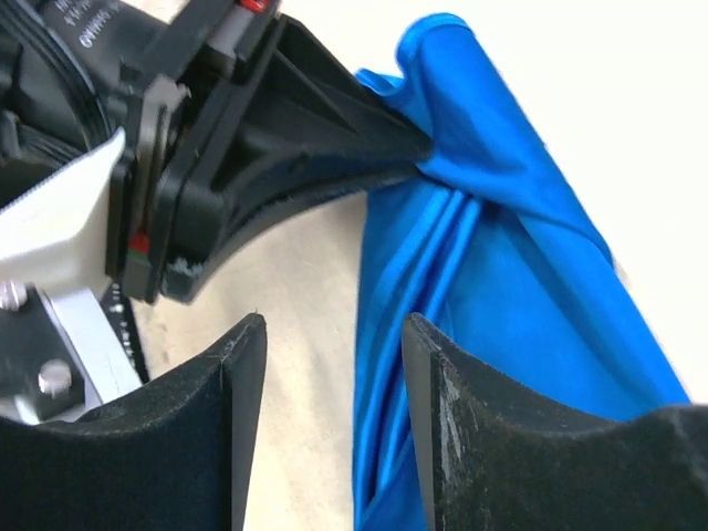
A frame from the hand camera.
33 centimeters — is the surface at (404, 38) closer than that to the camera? Yes
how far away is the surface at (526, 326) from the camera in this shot Approx. 18.2 centimeters
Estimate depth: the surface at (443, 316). Approx. 19.9 centimeters
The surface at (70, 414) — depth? Approx. 9.1 centimeters
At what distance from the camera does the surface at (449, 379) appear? Approx. 9.1 centimeters
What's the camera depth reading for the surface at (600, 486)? Approx. 4.4 centimeters
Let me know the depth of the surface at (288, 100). Approx. 17.3 centimeters
